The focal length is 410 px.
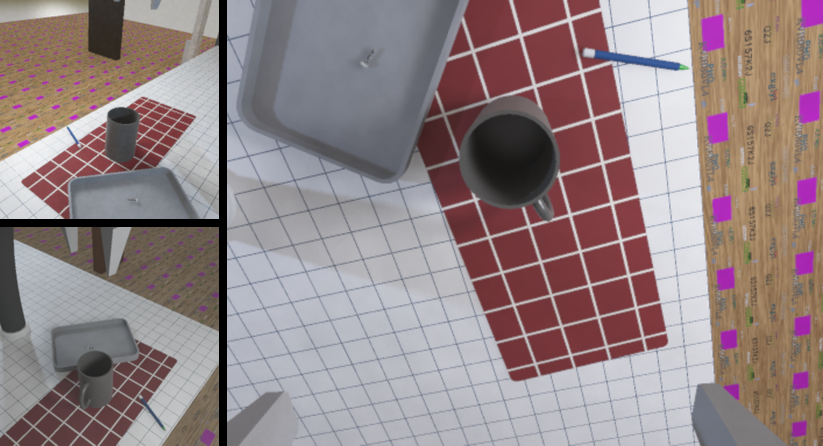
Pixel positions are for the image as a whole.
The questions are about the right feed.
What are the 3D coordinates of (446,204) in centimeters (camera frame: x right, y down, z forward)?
(-8.7, -2.0, 45.3)

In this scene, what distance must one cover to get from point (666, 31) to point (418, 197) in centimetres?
30.1

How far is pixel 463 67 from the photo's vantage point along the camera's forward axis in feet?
1.31

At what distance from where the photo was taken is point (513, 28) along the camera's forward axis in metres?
0.39

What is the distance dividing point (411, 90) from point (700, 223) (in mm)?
341

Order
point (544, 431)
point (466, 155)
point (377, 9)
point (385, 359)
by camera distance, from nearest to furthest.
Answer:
point (466, 155), point (377, 9), point (385, 359), point (544, 431)

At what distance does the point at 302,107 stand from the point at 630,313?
0.43m

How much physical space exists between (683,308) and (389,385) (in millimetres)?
397

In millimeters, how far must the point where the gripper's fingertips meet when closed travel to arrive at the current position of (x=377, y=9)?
389

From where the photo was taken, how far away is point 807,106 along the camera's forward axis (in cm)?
104.7

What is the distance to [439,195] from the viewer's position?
1.473 ft

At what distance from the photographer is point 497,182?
1.256 feet

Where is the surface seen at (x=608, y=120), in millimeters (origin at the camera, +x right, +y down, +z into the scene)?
(86, -105, 419)

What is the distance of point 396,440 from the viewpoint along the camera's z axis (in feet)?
1.94

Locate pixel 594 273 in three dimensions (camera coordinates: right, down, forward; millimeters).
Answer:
(82, 60, 488)

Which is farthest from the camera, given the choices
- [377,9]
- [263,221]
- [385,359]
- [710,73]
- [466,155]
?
[710,73]

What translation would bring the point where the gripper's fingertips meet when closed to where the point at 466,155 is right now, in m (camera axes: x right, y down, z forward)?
(-0.041, -0.100, 0.248)

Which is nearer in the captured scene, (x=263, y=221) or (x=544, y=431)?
(x=263, y=221)

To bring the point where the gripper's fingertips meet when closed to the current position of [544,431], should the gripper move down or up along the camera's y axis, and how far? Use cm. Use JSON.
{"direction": "down", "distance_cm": 25.5}

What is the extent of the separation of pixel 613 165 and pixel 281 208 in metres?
0.37

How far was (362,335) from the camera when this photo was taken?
0.52m

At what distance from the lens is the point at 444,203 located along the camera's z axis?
17.82 inches

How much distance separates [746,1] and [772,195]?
506 millimetres

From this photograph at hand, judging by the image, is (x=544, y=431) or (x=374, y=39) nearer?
(x=374, y=39)

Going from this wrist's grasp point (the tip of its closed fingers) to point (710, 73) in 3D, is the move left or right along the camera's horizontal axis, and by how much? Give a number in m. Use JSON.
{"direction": "right", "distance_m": 0.466}

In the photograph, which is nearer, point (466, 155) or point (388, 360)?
point (466, 155)

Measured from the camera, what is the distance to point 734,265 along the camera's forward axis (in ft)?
4.01
